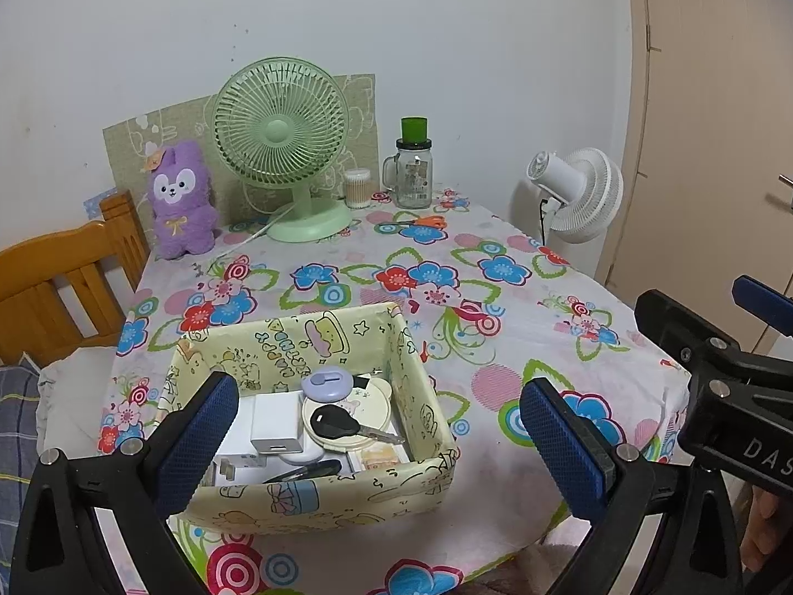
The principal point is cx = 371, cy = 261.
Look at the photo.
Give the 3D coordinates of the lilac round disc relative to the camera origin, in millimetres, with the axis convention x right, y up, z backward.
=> (-43, -88, -275)
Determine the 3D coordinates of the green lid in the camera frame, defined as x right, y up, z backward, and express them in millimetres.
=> (73, 284, -610)
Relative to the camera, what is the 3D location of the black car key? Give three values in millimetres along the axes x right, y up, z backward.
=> (-29, -111, -244)
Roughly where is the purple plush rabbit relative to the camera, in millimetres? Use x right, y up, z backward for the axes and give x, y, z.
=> (-355, 139, -538)
